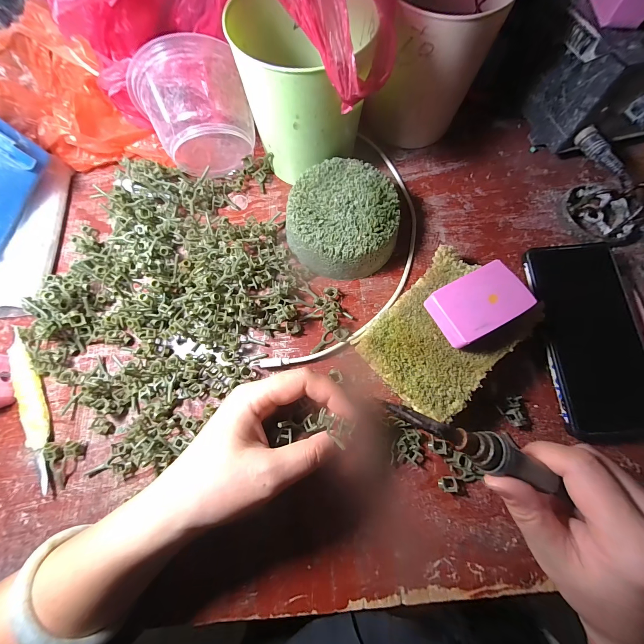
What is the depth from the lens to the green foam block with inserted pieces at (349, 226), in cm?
26.8
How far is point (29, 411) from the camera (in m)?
0.232
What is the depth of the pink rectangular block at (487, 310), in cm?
21.1
